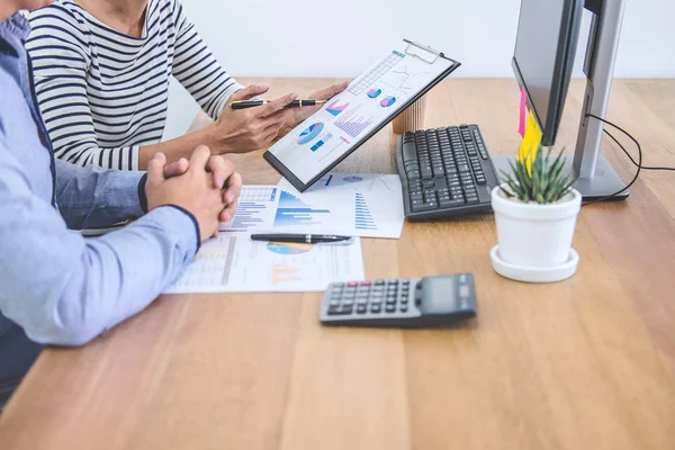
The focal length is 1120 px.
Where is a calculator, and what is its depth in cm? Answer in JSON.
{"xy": [401, 302], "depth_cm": 134.2}
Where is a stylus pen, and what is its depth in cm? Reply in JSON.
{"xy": [299, 237], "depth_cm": 151.6}
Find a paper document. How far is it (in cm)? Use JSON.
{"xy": [268, 267], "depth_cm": 145.8}
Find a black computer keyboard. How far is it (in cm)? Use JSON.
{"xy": [444, 172], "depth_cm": 166.8}
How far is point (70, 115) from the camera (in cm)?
177.8
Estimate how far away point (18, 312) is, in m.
1.276
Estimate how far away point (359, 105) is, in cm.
178.4
